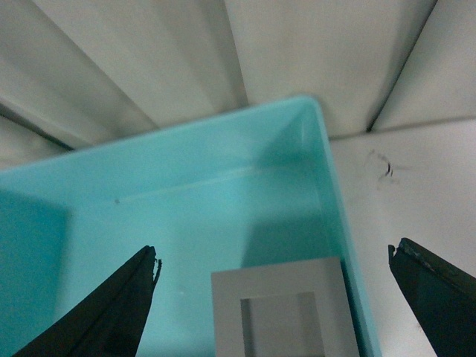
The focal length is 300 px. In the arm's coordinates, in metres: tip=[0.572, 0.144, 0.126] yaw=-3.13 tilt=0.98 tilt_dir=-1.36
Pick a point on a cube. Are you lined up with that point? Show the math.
Cube: at (280, 312)
Going straight down, the gripper lands at: (293, 282)
Error right in the image ≈ -0.012 m
Error up in the image ≈ -0.018 m
Image right, in the arm's axes = (cos(yaw), sin(yaw)) = (cos(-3.13), sin(-3.13)) = (-1.000, -0.012)
Image up, in the arm's axes = (-sin(yaw), cos(yaw)) = (0.012, -1.000)
Move = error right × image right + error up × image up = -0.012 × (-1.000, -0.012) + (-0.018) × (0.012, -1.000) = (0.012, 0.018) m
Goal = tip + move = (0.572, 0.144) + (0.012, 0.018) = (0.584, 0.162) m
Distance to move = √(0.012² + 0.018²) = 0.022 m
Lined up (within 0.02 m)? 0.022 ≥ 0.02, so no
